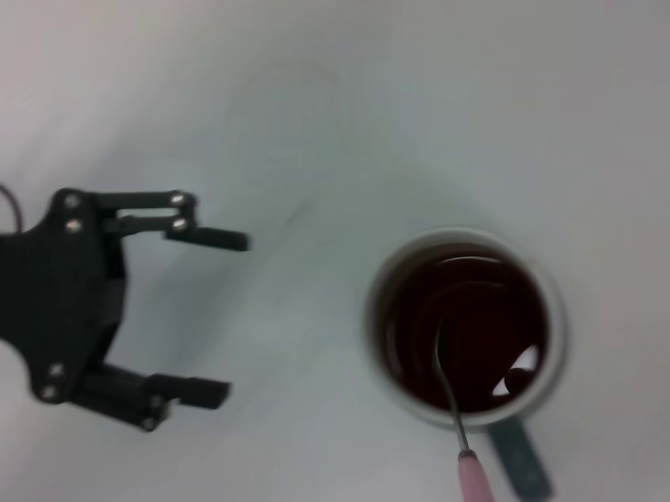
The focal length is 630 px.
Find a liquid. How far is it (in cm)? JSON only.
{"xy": [466, 293], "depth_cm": 33.0}
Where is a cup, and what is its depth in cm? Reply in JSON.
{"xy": [513, 445], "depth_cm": 31.4}
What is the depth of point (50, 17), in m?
0.443
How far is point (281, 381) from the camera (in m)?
0.351
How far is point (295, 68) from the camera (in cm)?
38.7
